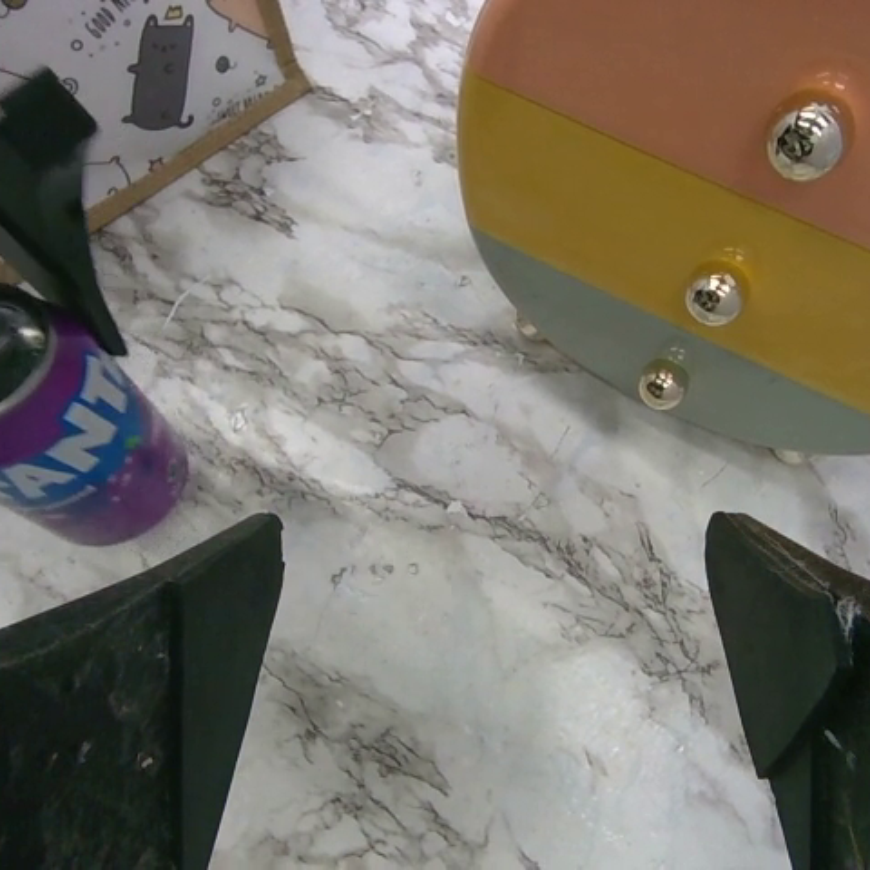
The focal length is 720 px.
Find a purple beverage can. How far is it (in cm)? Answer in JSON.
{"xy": [55, 435], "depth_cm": 23.2}
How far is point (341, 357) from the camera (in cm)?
38.7
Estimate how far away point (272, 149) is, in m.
0.434
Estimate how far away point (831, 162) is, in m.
0.185
